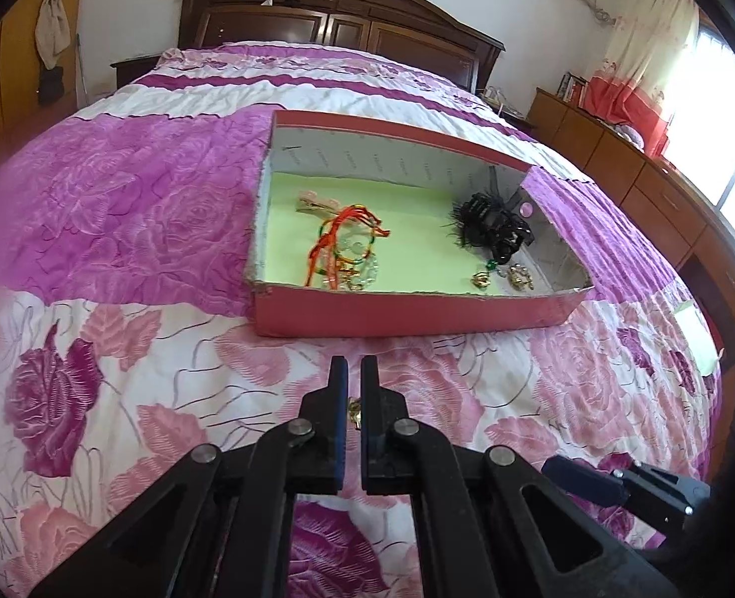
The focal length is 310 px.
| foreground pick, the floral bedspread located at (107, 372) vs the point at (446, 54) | the floral bedspread located at (107, 372) |
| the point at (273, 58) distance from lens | 94.6 cm |
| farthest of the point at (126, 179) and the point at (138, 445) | the point at (126, 179) |
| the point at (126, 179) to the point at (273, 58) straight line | 116.5 cm |
